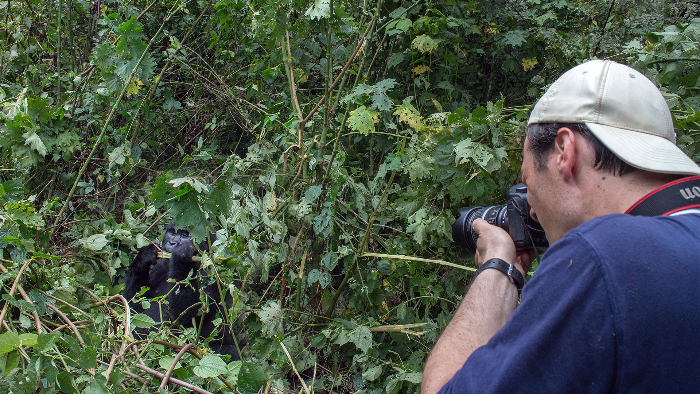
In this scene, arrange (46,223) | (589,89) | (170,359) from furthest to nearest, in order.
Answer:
(46,223)
(170,359)
(589,89)

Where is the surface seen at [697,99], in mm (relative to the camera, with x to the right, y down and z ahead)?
(1185, -333, 1489)

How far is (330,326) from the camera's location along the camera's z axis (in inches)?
73.2

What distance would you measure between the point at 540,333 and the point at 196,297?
2359mm

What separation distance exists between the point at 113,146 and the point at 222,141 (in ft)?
2.53

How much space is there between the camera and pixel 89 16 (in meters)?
3.24

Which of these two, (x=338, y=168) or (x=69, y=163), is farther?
(x=69, y=163)

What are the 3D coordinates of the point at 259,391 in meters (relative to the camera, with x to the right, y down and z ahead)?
(-0.27, 0.57, 1.29)

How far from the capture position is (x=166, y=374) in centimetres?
114

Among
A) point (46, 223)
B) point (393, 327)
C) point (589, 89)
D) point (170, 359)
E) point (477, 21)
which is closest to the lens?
point (589, 89)

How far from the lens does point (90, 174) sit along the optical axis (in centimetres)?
304

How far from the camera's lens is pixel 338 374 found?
191 centimetres

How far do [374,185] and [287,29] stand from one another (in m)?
0.81

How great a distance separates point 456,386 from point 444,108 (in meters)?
2.12

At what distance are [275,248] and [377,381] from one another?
69cm

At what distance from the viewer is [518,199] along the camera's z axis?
1.12m

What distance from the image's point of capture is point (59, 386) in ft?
3.81

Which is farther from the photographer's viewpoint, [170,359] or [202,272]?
[202,272]

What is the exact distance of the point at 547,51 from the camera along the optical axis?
9.16 feet

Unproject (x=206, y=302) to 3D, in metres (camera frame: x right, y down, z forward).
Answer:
(-0.56, 0.42, 1.72)

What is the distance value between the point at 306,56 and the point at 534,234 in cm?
183

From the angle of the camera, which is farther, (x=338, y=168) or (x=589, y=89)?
(x=338, y=168)

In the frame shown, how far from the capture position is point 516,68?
2912 mm
